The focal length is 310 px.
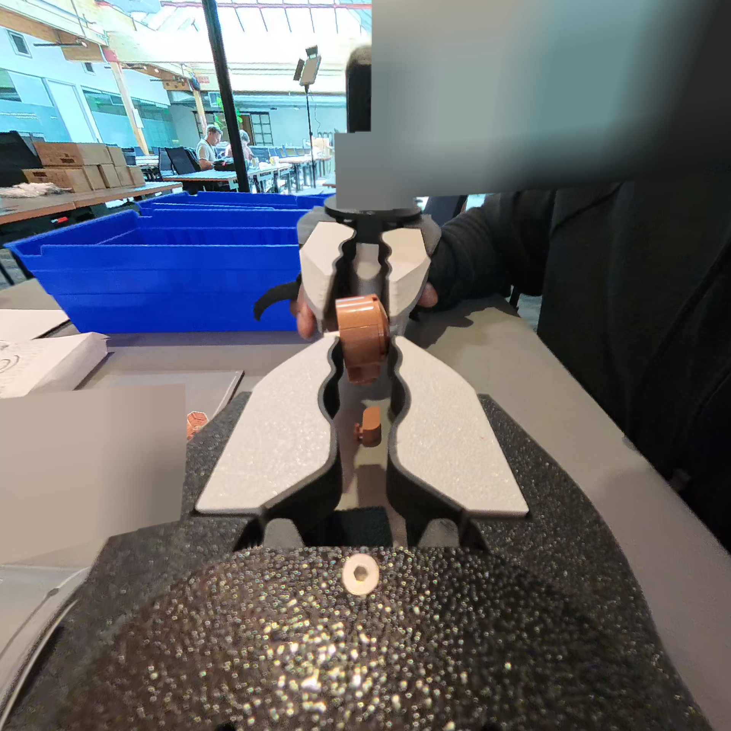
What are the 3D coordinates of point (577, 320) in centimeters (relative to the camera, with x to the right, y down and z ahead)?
(19.9, -4.2, 28.9)

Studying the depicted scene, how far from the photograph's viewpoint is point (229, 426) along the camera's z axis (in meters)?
0.081

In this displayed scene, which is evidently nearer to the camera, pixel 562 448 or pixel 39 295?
pixel 562 448

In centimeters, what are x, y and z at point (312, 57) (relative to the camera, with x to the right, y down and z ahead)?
(-51.9, -298.7, 297.6)

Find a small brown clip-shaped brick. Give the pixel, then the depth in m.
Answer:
(369, 431), 0.222 m

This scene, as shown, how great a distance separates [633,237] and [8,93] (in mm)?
7944

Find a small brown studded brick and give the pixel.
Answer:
(195, 421)

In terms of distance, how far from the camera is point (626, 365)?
9.22 inches

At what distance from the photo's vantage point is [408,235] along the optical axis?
0.202 meters

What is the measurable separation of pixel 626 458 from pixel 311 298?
247 mm

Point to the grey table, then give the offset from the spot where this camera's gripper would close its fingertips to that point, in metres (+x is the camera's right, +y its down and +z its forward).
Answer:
(494,356), offset (0.140, 0.001, 0.187)

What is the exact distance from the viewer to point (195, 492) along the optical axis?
0.065m

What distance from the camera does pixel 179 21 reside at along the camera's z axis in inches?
183.98

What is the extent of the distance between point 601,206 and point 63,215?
2.786 meters

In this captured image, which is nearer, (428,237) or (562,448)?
(428,237)

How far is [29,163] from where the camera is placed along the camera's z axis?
214.7cm

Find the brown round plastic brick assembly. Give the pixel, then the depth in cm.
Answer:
[362, 336], 12.7 cm

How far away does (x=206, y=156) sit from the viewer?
420.6 centimetres

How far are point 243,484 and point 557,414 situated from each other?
268mm

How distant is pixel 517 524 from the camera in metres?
0.060
